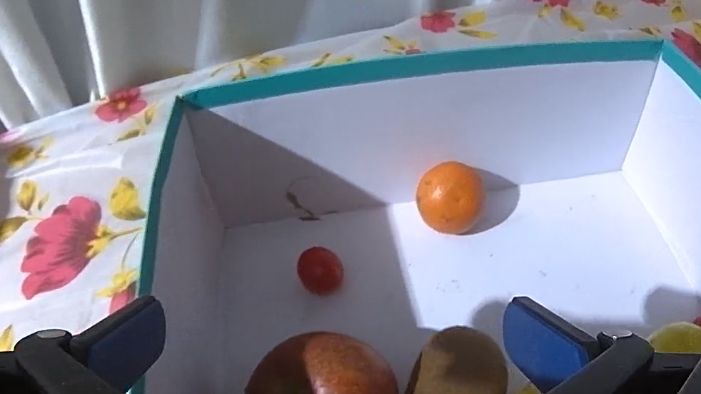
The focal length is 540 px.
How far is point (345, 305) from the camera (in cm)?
29.4
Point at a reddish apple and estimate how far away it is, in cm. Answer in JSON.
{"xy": [322, 388], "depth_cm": 20.3}
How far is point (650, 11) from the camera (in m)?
0.49
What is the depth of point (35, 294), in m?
0.31
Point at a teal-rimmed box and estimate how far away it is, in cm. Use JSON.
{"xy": [502, 56], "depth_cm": 27.6}
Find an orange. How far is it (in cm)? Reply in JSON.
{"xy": [449, 198], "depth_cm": 30.0}
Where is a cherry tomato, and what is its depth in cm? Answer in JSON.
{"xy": [320, 270], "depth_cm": 29.2}
